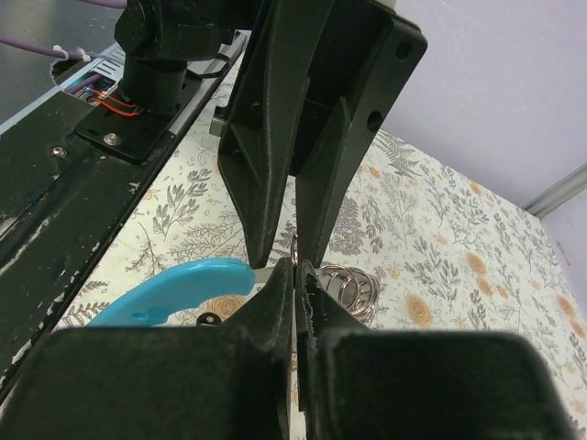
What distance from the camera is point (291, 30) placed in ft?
0.459

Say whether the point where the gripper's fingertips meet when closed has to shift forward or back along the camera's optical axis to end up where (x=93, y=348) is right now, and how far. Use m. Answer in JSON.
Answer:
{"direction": "back", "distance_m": 0.116}

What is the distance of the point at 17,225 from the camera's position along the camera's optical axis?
277 millimetres

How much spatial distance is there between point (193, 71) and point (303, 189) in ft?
1.227

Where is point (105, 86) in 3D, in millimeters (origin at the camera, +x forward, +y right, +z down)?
(414, -223, -160)

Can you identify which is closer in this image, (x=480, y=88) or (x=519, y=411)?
(x=519, y=411)

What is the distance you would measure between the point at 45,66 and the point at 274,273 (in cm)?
42.0

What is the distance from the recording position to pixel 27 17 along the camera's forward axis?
41.7cm

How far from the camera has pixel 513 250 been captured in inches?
24.77

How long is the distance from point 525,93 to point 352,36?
0.641m

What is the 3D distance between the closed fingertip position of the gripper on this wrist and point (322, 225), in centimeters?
2.5

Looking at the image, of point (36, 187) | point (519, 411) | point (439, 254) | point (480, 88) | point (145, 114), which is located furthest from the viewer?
point (480, 88)

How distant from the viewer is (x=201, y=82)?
19.11 inches

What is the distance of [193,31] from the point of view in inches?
12.85

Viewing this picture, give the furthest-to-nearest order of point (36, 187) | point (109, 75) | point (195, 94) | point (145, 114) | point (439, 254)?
1. point (439, 254)
2. point (195, 94)
3. point (109, 75)
4. point (145, 114)
5. point (36, 187)

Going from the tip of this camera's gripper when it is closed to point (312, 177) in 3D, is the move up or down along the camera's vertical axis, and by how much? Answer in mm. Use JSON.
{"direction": "up", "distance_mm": 42}

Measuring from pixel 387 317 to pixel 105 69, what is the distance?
0.444 meters

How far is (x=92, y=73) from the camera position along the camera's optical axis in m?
0.415

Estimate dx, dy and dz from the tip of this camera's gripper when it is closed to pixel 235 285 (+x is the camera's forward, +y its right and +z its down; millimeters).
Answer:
(5, -26, 8)

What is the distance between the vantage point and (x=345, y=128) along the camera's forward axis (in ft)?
0.533

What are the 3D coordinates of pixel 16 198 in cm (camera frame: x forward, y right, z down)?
(28.6, -22.6, -2.1)

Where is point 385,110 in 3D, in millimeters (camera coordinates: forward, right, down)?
(168, 42, -53)

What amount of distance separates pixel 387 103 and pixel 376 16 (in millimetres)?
37

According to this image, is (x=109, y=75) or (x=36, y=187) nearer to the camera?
(x=36, y=187)

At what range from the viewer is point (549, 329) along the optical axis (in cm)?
53.7

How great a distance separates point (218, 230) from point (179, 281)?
0.727 ft

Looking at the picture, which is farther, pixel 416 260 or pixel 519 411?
pixel 416 260
